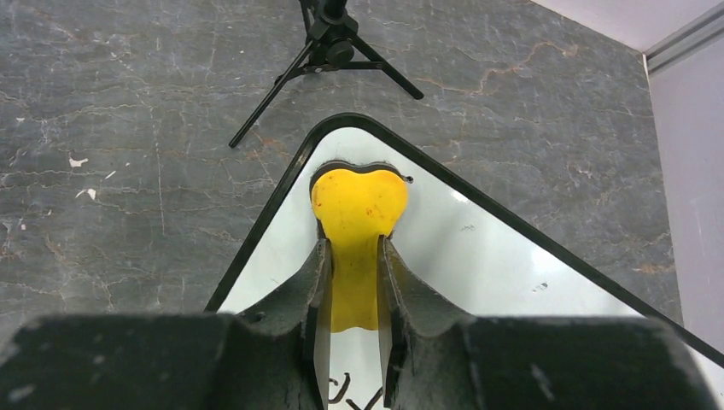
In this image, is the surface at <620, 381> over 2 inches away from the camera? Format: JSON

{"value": false}

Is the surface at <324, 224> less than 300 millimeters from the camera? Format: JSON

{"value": true}

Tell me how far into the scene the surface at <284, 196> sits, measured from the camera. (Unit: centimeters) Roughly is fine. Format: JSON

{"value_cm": 16}

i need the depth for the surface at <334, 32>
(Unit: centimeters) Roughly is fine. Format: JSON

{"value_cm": 28}

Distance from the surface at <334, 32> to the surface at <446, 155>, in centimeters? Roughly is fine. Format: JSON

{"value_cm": 16}

